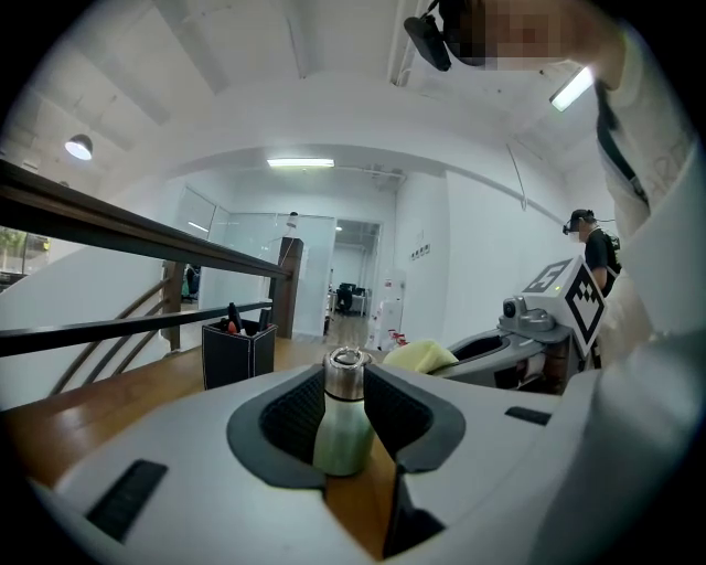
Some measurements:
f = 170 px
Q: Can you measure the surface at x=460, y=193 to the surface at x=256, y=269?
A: around 1.77 meters
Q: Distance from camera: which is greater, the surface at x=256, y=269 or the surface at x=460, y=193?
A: the surface at x=460, y=193
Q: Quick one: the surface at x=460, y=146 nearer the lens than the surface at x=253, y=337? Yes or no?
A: no
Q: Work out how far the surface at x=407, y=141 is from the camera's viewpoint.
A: around 1.28 meters
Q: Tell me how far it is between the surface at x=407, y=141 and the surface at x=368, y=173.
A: around 2.36 meters
